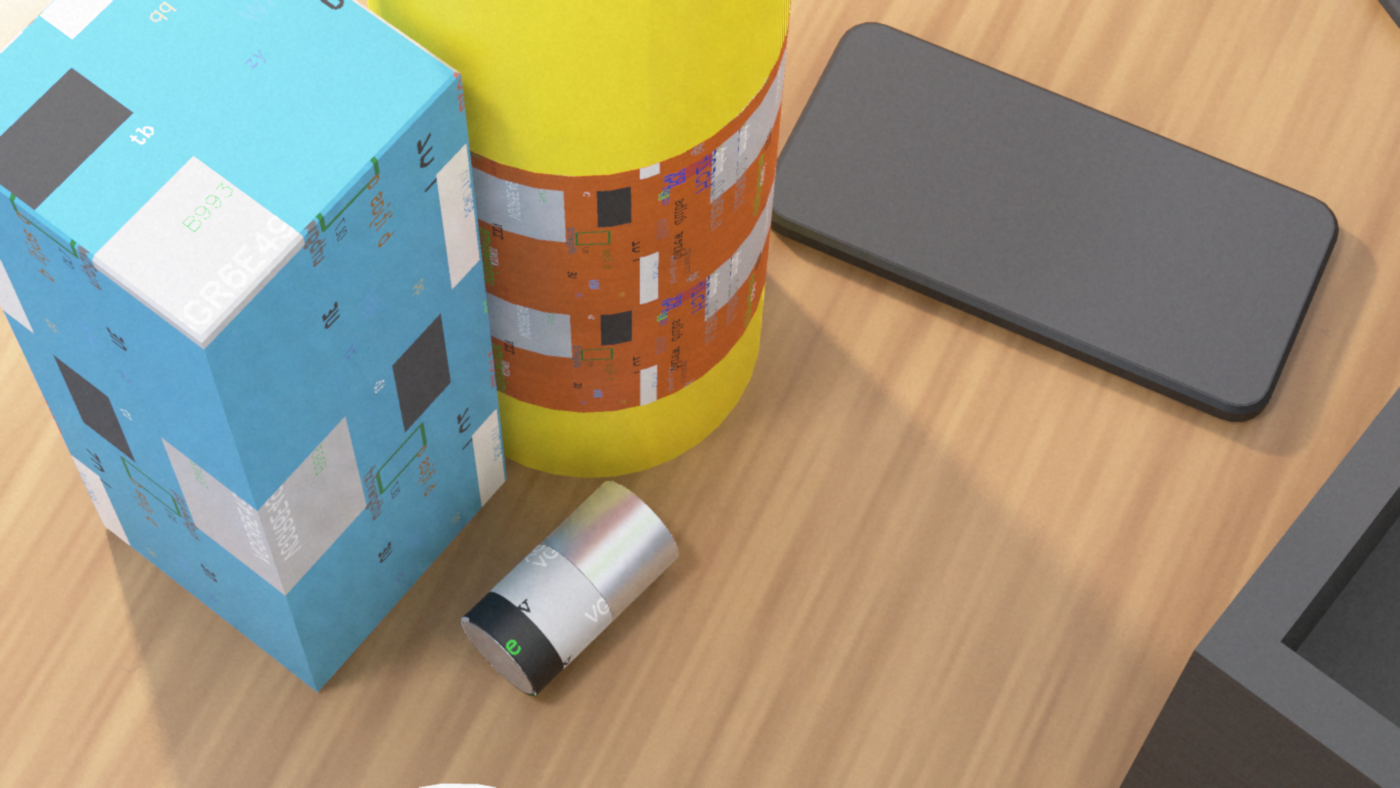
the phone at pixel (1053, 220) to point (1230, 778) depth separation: 13.1 centimeters
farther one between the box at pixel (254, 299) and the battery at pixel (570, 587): the battery
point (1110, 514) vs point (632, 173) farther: point (1110, 514)
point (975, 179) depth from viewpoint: 72.5 centimeters
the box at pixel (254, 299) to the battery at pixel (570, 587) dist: 17.5 centimeters
